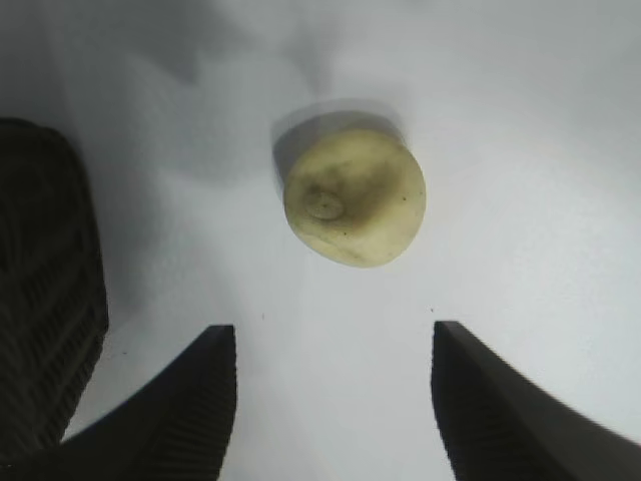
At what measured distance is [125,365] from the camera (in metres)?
0.283

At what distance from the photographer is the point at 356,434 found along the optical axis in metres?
0.281

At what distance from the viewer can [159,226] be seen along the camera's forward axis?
0.258 m

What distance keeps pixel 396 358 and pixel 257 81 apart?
0.498ft

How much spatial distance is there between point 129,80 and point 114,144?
3.1 centimetres

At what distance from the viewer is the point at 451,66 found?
22.1cm

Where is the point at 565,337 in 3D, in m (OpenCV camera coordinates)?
(0.116, 0.052, 0.250)

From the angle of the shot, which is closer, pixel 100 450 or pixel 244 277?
pixel 100 450

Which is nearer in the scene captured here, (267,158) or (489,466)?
(489,466)

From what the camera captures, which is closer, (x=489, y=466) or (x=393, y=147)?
(x=489, y=466)

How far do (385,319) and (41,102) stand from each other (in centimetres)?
19.6

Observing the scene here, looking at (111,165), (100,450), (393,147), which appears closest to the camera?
(100,450)

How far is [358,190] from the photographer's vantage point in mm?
216

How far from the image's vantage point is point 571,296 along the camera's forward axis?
244 millimetres

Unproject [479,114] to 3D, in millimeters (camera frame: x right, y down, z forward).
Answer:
(68, -50, 225)

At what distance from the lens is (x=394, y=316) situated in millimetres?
257

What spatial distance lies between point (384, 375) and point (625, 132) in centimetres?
15.9

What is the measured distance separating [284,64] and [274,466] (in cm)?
21.8

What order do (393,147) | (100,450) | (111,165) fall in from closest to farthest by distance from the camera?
(100,450) → (393,147) → (111,165)

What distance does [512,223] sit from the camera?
0.777 feet

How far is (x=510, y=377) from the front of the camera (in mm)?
91

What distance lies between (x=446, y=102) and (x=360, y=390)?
152mm

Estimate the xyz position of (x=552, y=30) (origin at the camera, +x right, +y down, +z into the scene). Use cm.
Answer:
(9.4, -8.2, 21.3)
